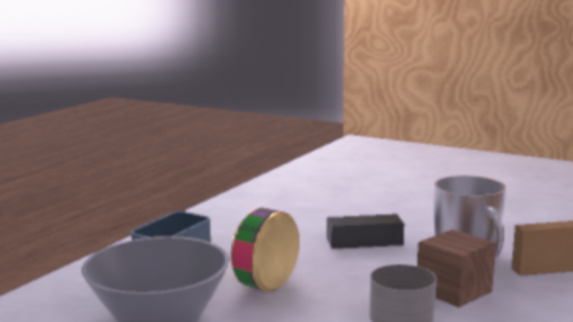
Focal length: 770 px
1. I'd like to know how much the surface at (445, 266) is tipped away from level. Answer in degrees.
90 degrees
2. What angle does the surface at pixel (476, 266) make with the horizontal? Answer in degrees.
90 degrees
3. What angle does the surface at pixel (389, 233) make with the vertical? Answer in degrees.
0 degrees
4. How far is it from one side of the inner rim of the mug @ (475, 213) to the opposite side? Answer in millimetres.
74 mm
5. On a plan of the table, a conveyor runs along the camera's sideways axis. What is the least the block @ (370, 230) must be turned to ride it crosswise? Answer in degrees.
84 degrees
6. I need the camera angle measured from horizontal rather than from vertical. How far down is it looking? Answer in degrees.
15 degrees
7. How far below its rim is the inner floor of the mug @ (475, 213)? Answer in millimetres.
80 mm
